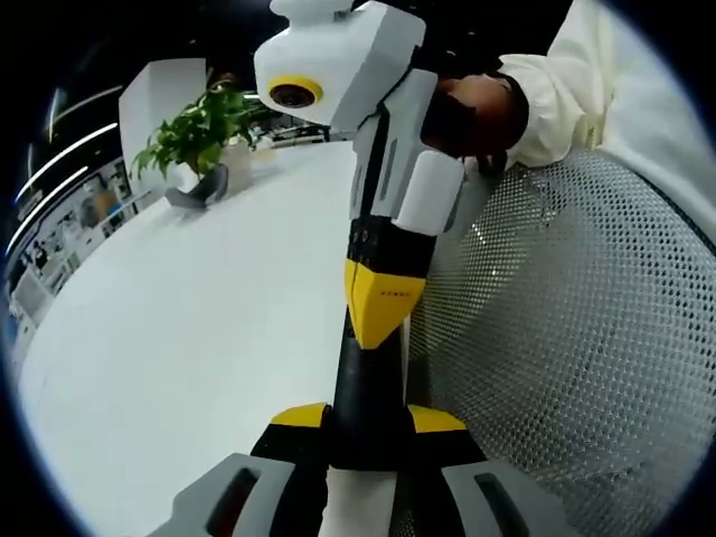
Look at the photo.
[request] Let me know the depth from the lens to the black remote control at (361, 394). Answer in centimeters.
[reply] 10.4 centimeters
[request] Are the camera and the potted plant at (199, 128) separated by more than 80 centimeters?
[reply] no
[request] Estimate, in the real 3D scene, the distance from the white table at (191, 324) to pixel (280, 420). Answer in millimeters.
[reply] 155 millimeters
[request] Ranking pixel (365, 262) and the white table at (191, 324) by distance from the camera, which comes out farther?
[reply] the white table at (191, 324)
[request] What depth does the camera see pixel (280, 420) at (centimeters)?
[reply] 8.3 centimeters
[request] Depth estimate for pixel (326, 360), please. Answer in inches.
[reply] 5.8 inches
